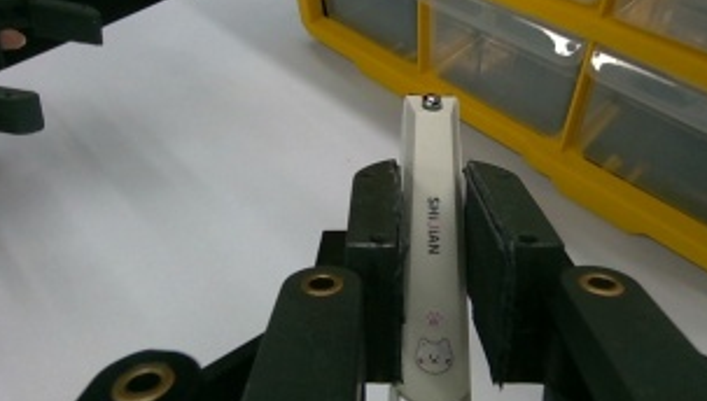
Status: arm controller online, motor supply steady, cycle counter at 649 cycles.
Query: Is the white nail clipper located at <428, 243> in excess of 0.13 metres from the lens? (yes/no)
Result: no
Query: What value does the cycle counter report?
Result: The cycle counter reports 649 cycles.
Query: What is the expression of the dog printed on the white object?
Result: The printed animal is a cat, not a dog.
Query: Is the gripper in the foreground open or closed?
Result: The gripper is closed around an object.
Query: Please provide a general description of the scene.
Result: The photo shows a pale work surface with a yellow-framed storage unit containing translucent drawers in the background. In the foreground are the dark parts of a gripper and a slim white object bearing printed lettering. Additional dark parts are visible at the upper left.
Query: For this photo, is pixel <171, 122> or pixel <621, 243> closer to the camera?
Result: pixel <621, 243>
